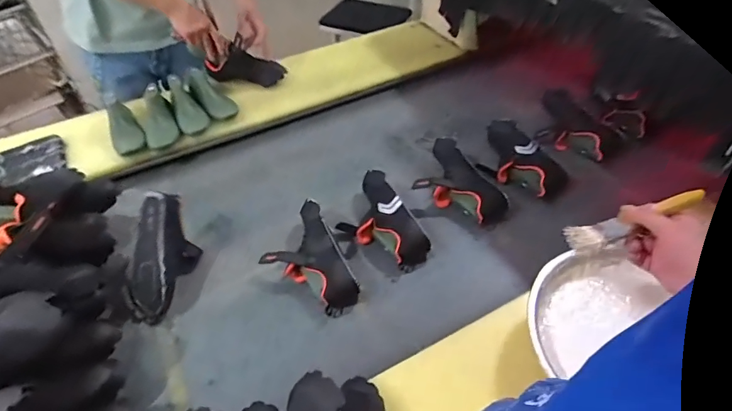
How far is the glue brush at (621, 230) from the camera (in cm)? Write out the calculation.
Edges: (565, 240), (704, 199)
True span parallel to the image plane ≈ 17.1 cm
Span in pixels = √((704 - 565)² + (240 - 199)²) = 145 px
Focal length ≈ 450 px
Depth = focal length · true span / span in pixels = 450 · 17.1 / 145 = 53.1 cm
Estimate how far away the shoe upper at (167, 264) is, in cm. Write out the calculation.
Edges: (178, 196), (148, 325)
True span parallel to the image plane ≈ 26.3 cm
Span in pixels = √((178 - 148)² + (325 - 196)²) = 132 px
Depth = focal length · true span / span in pixels = 450 · 26.3 / 132 = 89.7 cm
